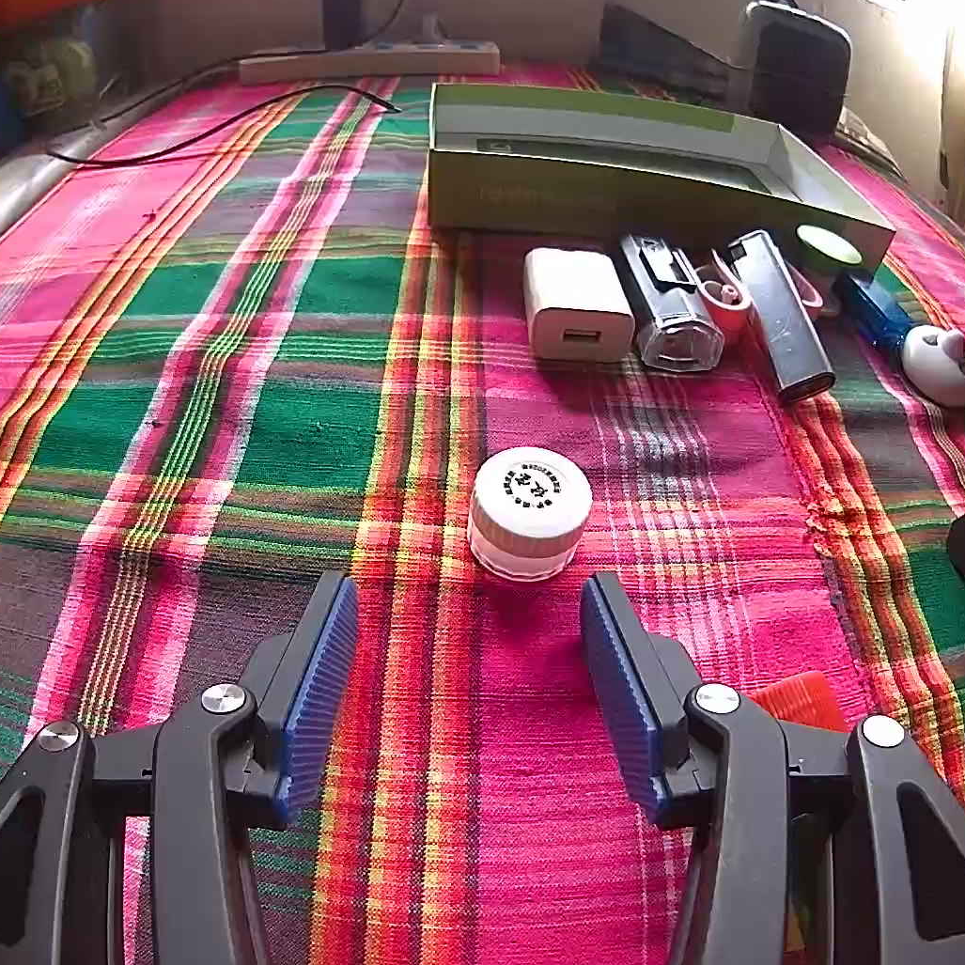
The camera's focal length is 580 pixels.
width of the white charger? 1.3 in
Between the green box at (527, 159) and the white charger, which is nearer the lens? the white charger
